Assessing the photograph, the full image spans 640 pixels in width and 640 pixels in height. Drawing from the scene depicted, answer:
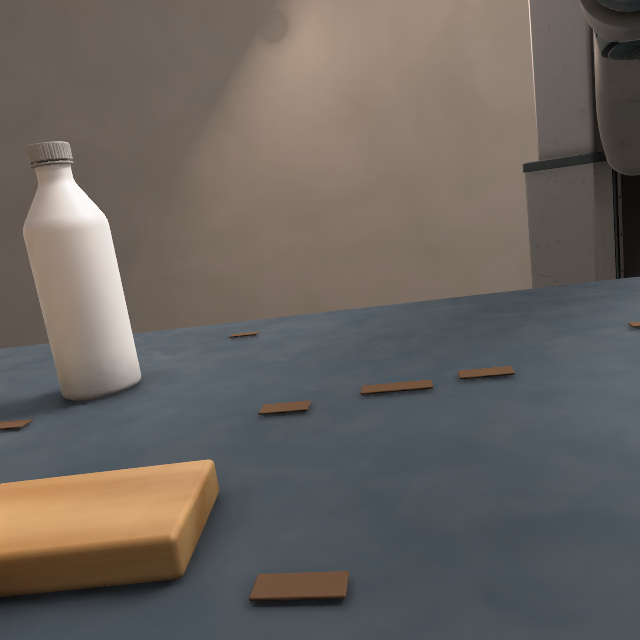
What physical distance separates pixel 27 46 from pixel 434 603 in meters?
2.521

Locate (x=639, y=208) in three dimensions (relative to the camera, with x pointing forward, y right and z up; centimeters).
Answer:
(96.7, 53.6, 18.7)

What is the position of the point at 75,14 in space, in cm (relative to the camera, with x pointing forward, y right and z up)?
(210.2, -89.2, 111.4)

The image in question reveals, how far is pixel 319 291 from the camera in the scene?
2.196 meters

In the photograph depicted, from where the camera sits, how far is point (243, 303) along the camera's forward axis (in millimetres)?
2250

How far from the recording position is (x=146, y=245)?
2.256 m

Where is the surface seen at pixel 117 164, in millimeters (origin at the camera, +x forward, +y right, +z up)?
(2202, -774, 594)

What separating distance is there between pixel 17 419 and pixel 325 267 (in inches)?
68.41

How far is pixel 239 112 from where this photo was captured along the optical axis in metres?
2.094

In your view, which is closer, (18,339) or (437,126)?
(437,126)

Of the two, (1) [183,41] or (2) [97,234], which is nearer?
(2) [97,234]

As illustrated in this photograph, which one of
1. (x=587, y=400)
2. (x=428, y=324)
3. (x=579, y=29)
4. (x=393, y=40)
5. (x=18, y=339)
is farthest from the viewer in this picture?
(x=18, y=339)

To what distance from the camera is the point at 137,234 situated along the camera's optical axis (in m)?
2.251

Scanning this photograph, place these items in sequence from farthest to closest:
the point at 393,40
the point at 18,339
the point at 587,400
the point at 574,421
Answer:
the point at 18,339 > the point at 393,40 > the point at 587,400 > the point at 574,421

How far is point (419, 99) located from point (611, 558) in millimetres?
1994

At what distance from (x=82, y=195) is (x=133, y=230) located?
1.848 metres

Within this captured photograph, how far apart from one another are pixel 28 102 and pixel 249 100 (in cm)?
86.7

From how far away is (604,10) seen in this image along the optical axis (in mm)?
581

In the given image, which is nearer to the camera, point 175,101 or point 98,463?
point 98,463

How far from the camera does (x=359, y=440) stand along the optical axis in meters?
0.340

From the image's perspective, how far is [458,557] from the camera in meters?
0.221

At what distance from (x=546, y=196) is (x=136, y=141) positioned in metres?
1.691

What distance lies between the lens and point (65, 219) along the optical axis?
0.474 m
